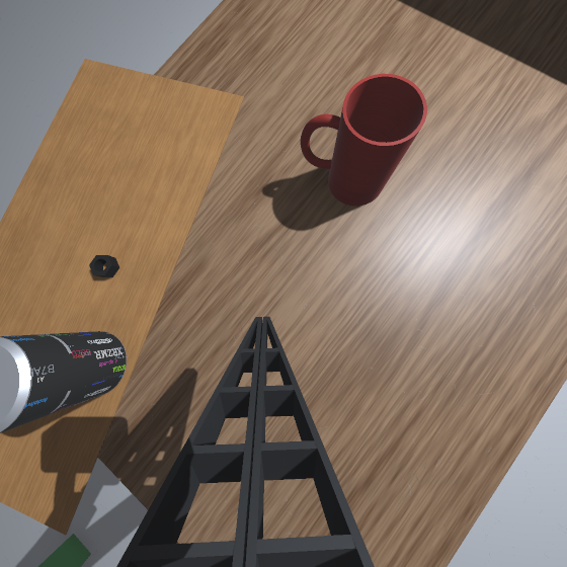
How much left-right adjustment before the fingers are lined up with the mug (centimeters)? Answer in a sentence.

The left/right displacement of the mug relative to the tool tip is 11.7 cm right.

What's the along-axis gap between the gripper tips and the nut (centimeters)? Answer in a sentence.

The approach-axis offset between the TCP and the nut is 16.8 cm.

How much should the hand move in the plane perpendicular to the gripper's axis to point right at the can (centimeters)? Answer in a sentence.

Pointing the fingers straight at the can calls for a shift of 17.7 cm left and 7.1 cm down.

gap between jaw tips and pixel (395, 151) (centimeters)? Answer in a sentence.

From the fingertips, the distance to pixel (395, 151) comes to 18.4 cm.

